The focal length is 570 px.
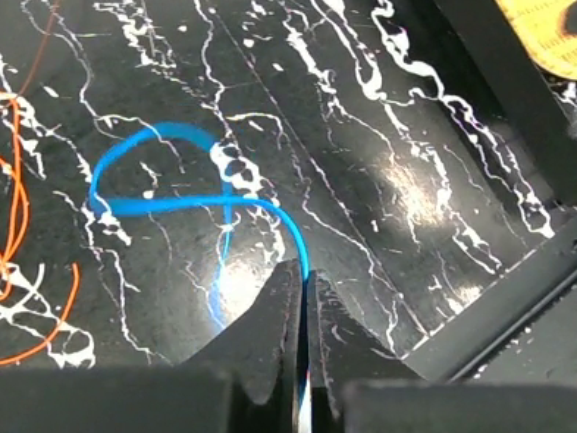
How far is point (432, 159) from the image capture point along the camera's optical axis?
444mm

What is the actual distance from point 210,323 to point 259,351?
1.017 ft

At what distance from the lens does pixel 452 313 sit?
0.427 m

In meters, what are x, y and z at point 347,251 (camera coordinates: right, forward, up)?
(0.043, 0.417, -0.026)

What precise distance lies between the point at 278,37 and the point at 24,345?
0.276 meters

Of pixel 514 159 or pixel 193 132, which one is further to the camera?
pixel 514 159

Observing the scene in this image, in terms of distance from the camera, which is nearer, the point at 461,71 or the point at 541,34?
the point at 541,34

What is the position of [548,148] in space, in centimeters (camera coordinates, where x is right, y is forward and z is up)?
(20.0, 42.8, 5.2)

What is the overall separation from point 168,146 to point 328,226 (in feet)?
0.416

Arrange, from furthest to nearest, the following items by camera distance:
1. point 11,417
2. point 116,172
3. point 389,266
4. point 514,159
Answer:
1. point 514,159
2. point 389,266
3. point 116,172
4. point 11,417

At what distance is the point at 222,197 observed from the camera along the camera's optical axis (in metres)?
0.404

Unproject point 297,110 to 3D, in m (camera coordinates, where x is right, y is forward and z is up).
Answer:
(0.007, 0.427, 0.079)

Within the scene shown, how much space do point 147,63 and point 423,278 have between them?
25.5 centimetres

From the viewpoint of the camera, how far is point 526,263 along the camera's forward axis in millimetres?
451

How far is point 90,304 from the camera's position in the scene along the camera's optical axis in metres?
0.375

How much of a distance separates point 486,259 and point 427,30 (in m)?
0.192

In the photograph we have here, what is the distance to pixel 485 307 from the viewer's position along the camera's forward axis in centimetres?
43.7

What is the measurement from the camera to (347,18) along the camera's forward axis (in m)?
0.449

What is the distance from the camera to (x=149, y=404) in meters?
0.034

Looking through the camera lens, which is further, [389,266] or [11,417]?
[389,266]

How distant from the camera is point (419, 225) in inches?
17.05

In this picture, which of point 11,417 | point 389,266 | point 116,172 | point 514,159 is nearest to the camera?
point 11,417

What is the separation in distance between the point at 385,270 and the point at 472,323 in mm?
81
